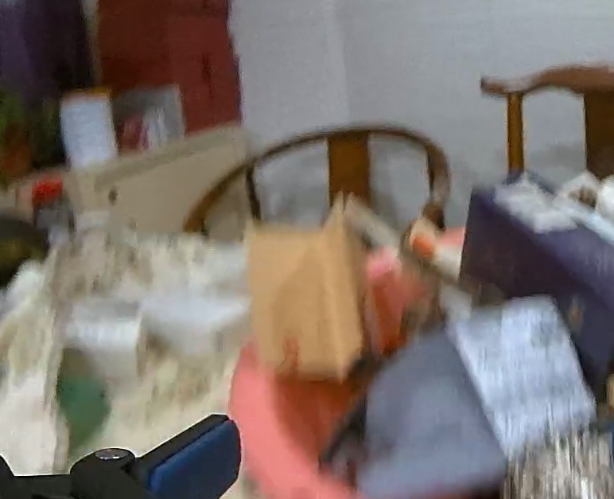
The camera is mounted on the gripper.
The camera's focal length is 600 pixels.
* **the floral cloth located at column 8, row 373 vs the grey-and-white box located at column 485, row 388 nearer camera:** The grey-and-white box
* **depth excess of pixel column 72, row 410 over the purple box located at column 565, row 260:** 19cm
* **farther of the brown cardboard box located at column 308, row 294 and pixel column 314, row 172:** Pixel column 314, row 172
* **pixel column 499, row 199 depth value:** 31cm
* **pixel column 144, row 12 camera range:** 143cm
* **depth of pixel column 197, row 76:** 156cm
